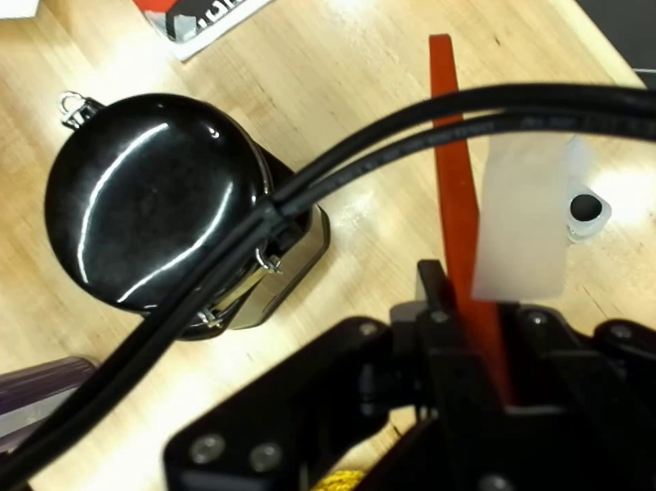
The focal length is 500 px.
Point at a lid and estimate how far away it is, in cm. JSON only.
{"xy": [160, 179], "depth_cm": 22.7}
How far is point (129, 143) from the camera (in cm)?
22.6
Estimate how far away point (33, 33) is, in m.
0.442
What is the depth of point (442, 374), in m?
0.097
